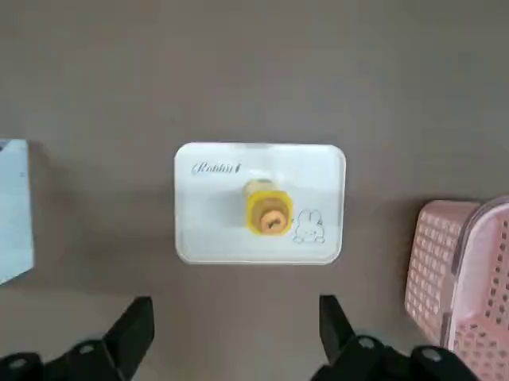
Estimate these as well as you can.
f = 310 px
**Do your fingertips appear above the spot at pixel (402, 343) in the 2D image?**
Yes.

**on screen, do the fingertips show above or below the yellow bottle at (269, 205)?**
In the shot, the fingertips are below the yellow bottle at (269, 205).

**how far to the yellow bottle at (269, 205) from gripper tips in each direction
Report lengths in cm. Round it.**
The yellow bottle at (269, 205) is 2 cm right, 1 cm up and 22 cm forward.

